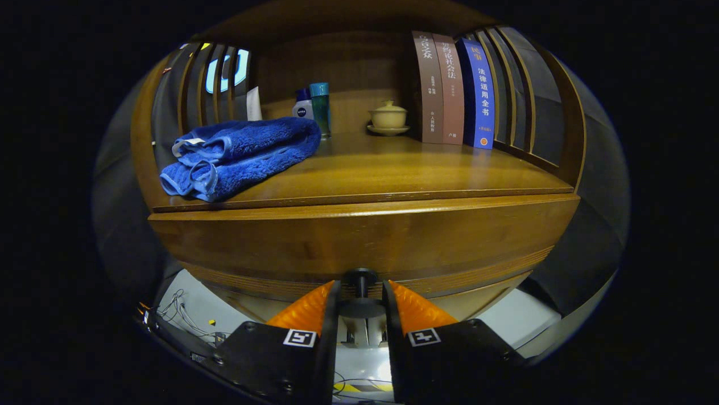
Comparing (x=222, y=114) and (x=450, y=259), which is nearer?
(x=450, y=259)

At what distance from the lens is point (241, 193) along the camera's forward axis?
0.128 meters

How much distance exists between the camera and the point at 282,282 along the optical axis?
0.446ft

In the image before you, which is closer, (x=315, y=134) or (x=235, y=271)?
(x=235, y=271)

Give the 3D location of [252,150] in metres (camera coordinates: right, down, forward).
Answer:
(-0.098, -0.056, 0.145)

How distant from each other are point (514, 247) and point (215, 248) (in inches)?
10.31

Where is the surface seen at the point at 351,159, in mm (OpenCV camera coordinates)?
(-8, -51, 188)

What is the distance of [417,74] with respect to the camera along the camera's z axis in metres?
0.228

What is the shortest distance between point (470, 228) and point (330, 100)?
1.372ft

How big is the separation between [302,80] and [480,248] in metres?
0.492

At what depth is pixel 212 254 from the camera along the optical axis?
125mm

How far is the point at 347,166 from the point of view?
0.168 meters

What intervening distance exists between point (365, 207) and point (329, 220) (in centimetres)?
2.3

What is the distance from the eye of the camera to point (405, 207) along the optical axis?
0.347 feet

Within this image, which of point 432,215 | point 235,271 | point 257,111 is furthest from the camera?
point 257,111

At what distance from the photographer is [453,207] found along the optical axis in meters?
0.102

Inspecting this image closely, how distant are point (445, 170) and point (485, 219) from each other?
0.062 meters

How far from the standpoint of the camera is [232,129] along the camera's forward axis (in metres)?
0.166

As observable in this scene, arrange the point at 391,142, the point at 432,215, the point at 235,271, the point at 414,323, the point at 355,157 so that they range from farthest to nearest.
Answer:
1. the point at 391,142
2. the point at 355,157
3. the point at 235,271
4. the point at 432,215
5. the point at 414,323

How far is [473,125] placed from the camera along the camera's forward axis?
237mm

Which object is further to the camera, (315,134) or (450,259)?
(315,134)

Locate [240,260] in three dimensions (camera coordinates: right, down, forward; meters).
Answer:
(-0.100, 0.054, 0.125)

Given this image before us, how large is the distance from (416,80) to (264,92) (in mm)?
361
